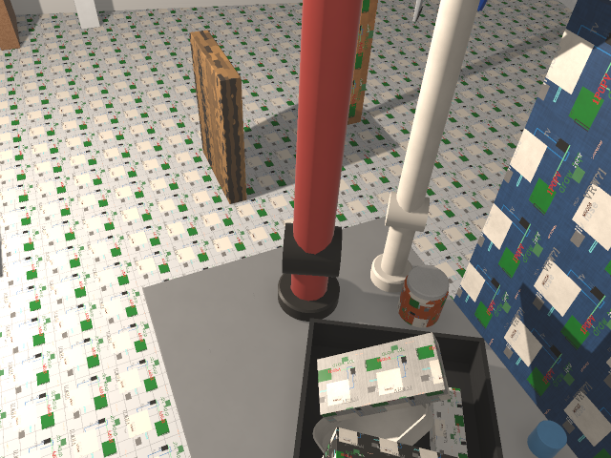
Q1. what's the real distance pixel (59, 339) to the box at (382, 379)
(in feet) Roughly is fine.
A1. Roughly 5 feet.

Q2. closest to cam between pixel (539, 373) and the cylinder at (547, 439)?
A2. The cylinder at (547, 439).

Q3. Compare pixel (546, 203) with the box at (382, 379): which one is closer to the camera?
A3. Closer: the box at (382, 379)

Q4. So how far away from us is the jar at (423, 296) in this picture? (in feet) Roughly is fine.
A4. The depth is 3 feet.

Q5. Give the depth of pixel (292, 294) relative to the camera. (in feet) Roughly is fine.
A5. 3 feet.

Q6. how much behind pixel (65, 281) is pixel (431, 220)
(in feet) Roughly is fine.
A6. Something like 1 foot.

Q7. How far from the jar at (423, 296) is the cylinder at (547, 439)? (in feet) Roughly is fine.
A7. It's about 1 foot.

